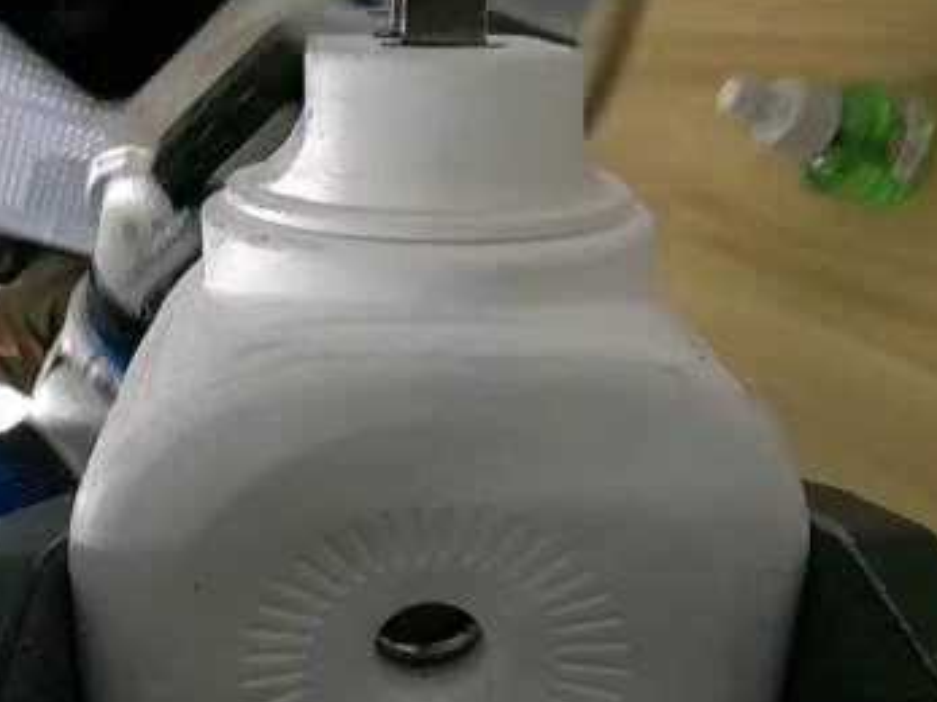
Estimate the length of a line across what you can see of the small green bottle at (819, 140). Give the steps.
Actual size ≈ 3.8 cm
Edge pixels: (807, 182), (836, 86)
Size in the image = √((836 − 807)² + (182 − 86)²) = 100 px
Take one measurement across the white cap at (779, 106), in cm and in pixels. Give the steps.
Actual size ≈ 2.5 cm
Edge pixels: (779, 79), (779, 149)
Size in the image = 149 − 79 = 70 px
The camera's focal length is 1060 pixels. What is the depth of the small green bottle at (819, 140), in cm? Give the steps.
Distance = focal length × actual size ÷ size in the image = 1060 × 3.8 ÷ 100 = 40.3 cm
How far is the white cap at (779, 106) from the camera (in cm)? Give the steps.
Distance = focal length × actual size ÷ size in the image = 1060 × 2.5 ÷ 70 = 37.9 cm
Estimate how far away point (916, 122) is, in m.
0.38
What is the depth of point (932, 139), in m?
0.39
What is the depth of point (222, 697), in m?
0.08
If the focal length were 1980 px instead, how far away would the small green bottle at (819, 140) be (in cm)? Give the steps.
Distance = focal length × actual size ÷ size in the image = 1980 × 3.8 ÷ 100 = 75.2 cm
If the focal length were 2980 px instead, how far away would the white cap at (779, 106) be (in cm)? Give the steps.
Distance = focal length × actual size ÷ size in the image = 2980 × 2.5 ÷ 70 = 106.4 cm
